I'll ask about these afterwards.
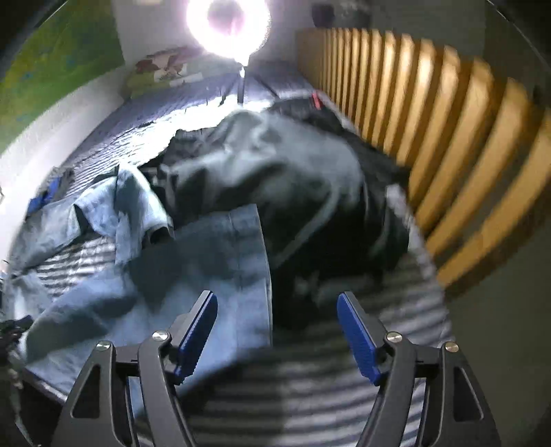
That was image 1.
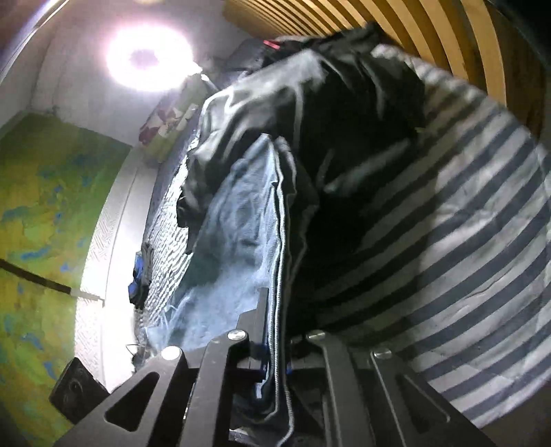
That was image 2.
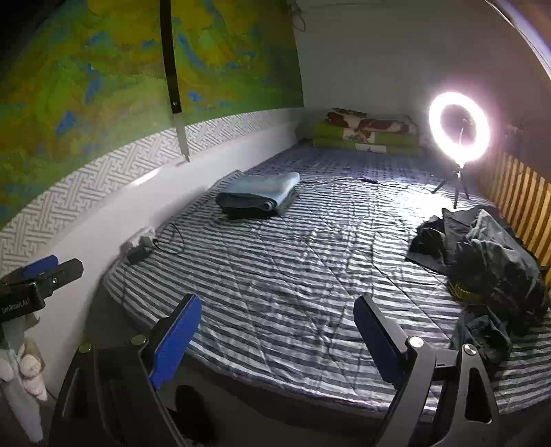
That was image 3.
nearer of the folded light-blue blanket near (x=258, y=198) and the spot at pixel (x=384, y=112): the folded light-blue blanket near (x=258, y=198)
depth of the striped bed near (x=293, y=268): 51.4 cm
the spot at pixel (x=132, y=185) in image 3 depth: 62.7 cm
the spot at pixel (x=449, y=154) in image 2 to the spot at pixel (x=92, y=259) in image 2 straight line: 144.9 cm
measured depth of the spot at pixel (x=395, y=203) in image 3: 70.0 cm
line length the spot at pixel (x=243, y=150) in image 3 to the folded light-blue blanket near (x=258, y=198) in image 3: 65.9 cm
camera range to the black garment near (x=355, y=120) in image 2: 16.4 cm
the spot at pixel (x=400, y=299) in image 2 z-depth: 13.7 cm
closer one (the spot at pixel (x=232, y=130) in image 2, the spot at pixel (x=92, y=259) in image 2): the spot at pixel (x=232, y=130) in image 2
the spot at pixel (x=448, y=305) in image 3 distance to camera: 33.2 cm
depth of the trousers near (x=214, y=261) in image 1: 21.7 cm
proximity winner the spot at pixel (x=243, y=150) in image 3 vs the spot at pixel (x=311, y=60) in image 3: the spot at pixel (x=243, y=150) in image 3
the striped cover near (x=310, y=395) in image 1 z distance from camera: 17.2 cm
